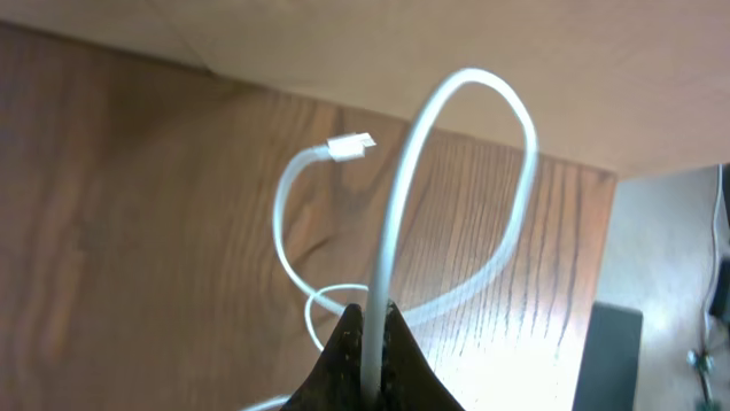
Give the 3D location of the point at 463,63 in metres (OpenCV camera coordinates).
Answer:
(0.056, -0.081, 0.213)

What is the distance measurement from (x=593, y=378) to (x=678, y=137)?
1.236 meters

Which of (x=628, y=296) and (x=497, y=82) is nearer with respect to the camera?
(x=497, y=82)

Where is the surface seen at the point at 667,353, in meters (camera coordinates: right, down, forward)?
(1.005, 0.490, 1.237)

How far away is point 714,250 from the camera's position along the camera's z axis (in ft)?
4.161

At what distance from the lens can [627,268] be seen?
1233mm

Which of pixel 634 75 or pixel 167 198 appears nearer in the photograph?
pixel 634 75

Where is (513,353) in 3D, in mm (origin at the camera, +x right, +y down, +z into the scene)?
(134, 133, 335)

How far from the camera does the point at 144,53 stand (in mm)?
327

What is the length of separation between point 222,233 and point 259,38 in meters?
0.167

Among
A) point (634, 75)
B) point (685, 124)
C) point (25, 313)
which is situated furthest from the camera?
point (25, 313)

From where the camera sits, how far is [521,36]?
17.6 cm

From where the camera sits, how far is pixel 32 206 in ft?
1.040

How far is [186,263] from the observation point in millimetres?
322

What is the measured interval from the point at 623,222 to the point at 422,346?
4.006 feet

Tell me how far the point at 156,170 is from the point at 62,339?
164mm

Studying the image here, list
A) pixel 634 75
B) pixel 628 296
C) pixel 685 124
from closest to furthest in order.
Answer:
pixel 634 75 < pixel 685 124 < pixel 628 296

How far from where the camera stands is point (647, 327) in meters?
1.232

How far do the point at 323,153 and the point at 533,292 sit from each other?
0.228 m

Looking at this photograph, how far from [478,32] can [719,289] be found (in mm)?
1618

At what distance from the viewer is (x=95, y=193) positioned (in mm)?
320

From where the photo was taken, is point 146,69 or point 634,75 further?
point 146,69

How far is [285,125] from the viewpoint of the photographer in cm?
33.2
